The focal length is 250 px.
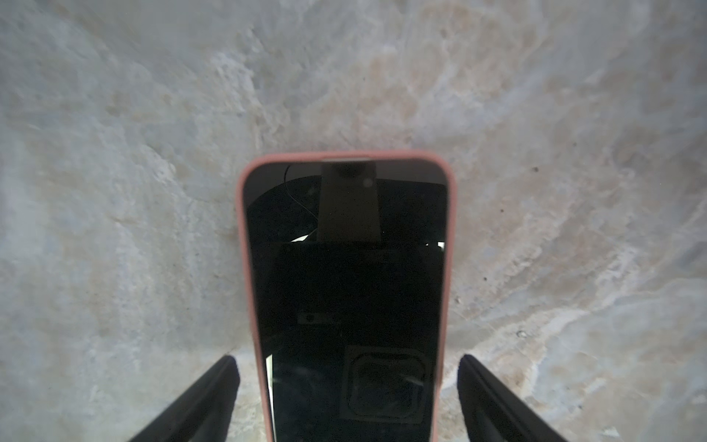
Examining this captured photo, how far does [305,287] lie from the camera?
0.091 m

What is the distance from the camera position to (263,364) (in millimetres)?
99

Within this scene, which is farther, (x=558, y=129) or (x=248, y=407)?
(x=248, y=407)

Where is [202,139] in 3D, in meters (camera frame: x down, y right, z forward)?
(-0.029, -0.052, 0.089)

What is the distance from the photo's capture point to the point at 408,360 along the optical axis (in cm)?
9.9

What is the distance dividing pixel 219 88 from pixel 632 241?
6.56 inches

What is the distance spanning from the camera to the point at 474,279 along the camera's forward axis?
0.102 metres

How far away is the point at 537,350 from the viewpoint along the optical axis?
0.110 meters

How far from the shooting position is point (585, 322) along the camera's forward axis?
0.107 m

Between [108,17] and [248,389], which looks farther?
[248,389]

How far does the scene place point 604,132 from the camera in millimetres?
89

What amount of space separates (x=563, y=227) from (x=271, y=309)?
0.385 ft

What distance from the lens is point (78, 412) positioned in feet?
0.379

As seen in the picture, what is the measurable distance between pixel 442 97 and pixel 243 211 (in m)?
0.078

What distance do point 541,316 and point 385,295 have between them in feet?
0.237

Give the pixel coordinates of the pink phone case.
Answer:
(248, 269)

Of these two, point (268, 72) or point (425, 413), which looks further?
point (425, 413)

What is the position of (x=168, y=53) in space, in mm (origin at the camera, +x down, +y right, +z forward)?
(-54, -60, 82)
